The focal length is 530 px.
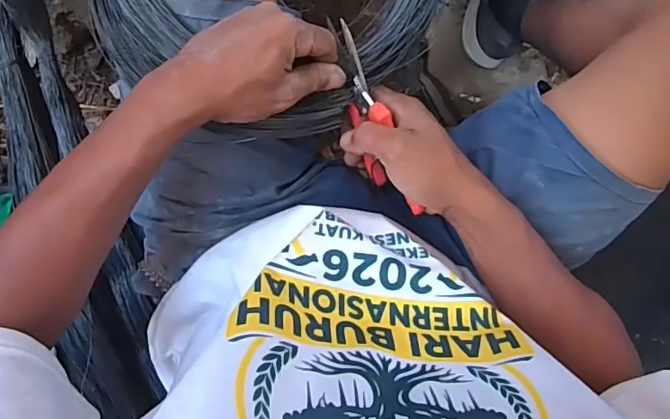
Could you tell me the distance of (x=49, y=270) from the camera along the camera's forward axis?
0.308 meters

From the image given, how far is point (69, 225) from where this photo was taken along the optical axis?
0.315 metres

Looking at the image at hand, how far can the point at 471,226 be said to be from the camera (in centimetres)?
41.7

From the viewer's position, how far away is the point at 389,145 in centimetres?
39.7

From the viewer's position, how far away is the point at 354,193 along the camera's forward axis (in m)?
0.510

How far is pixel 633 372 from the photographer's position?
38.5 cm

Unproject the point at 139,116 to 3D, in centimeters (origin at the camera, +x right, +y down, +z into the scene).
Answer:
(-13.0, -5.9, 33.0)

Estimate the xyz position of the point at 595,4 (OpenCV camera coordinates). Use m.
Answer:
(0.276, -0.201, 0.472)

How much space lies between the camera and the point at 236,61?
0.343 m

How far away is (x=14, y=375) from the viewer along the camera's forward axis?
0.874 ft

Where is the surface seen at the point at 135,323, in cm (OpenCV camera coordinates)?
(-23.6, 14.5, 59.6)

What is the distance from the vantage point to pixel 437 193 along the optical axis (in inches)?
16.21
